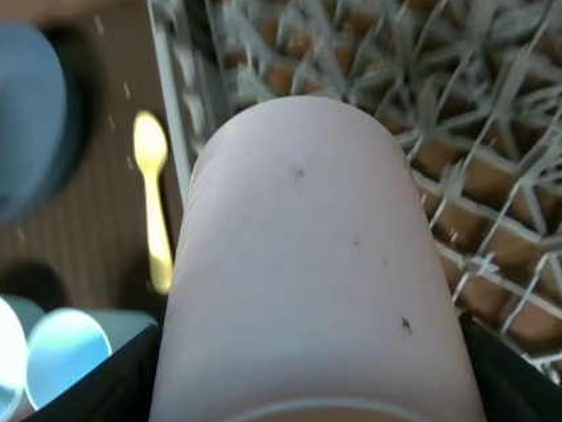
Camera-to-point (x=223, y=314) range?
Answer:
7.5 cm.
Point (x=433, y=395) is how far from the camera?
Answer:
6.6 cm.
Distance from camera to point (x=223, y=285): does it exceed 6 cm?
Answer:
Yes.
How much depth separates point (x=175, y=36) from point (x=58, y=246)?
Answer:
10.9 cm.
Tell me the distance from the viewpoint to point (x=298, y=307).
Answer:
7.1 cm.
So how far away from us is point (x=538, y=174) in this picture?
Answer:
29.2 cm.
